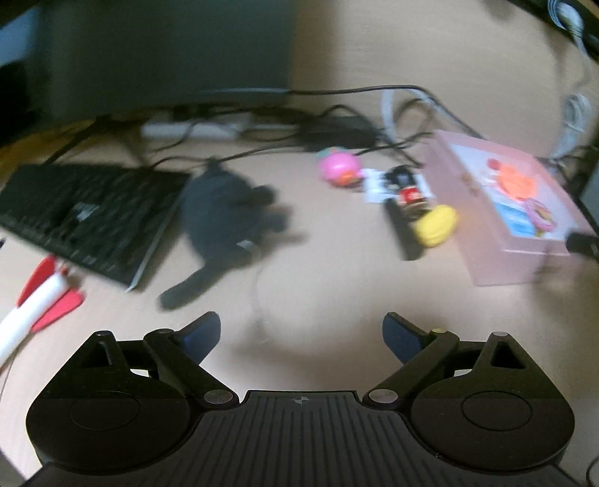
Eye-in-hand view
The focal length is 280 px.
From the lens, the pink box located at (x=486, y=262) is about 22 cm away.
Of the black cloth pouch located at (x=224, y=213) and the keyboard located at (x=86, y=213), the camera is farther from the keyboard.
For the point at (x=157, y=320) versus the point at (x=491, y=47), the deeper object is the point at (x=491, y=47).
For the pink ball toy located at (x=338, y=166) versus the point at (x=471, y=135), the deeper object is the point at (x=471, y=135).
Given the point at (x=456, y=259) and the point at (x=314, y=459), the farther one from the lens is the point at (x=456, y=259).
The actual distance between the pink box located at (x=486, y=262) and the pink ball toy located at (x=338, y=166) is close to 18 cm.
The range from the camera to the point at (x=198, y=18) is 21 cm.
Taking depth into account, the black cloth pouch located at (x=224, y=213) and the point at (x=491, y=47) are 45 cm apart.
